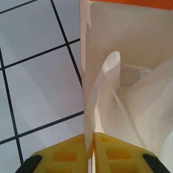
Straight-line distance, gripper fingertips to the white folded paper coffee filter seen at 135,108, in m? 0.088 metres.
